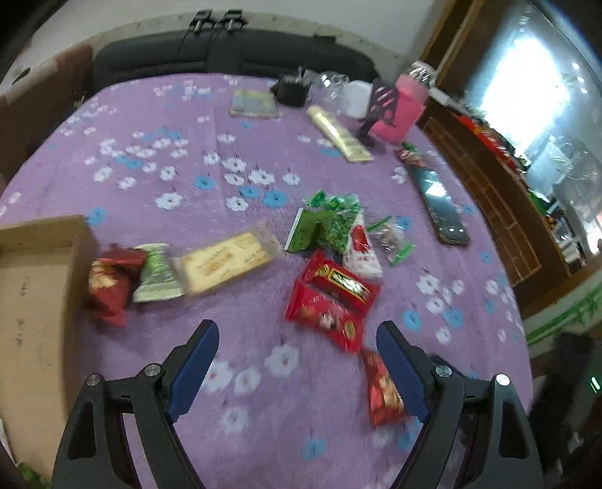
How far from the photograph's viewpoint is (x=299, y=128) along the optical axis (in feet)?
1.080

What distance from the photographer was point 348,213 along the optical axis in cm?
20.3

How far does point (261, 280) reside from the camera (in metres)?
0.183

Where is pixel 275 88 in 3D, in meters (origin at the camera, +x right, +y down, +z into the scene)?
(-0.042, -0.339, 0.366)

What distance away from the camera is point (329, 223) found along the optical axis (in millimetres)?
190

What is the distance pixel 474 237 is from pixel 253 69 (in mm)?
1278

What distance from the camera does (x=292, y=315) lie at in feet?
0.534

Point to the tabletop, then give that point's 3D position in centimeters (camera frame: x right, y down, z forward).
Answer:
(158, 124), at (-21.1, -20.5, 26.0)

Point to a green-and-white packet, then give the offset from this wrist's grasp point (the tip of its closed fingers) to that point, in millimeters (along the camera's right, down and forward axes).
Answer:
[156,274], offset (-100, -24, 13)

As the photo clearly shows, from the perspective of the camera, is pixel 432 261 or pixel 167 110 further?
pixel 167 110

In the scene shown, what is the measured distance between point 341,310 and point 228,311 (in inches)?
3.31

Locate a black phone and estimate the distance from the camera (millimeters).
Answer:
(440, 207), 300 millimeters

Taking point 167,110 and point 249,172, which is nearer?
point 249,172

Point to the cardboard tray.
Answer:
(34, 286)

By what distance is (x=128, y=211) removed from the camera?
0.178 metres

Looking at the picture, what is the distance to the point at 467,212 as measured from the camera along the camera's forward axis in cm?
32.6

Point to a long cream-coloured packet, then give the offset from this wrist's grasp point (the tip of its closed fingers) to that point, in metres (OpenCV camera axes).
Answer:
(338, 135), offset (0.064, -0.225, 0.185)

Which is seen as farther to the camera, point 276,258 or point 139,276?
point 276,258

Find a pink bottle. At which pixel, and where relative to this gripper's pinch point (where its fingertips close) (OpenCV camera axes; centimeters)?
(404, 109), offset (19.4, -30.5, 18.9)

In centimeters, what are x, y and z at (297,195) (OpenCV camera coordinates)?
(0.0, -6.9, 24.2)

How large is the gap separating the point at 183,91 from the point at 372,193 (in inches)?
16.39

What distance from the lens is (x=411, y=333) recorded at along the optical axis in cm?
19.2

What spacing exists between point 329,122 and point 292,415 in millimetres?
386
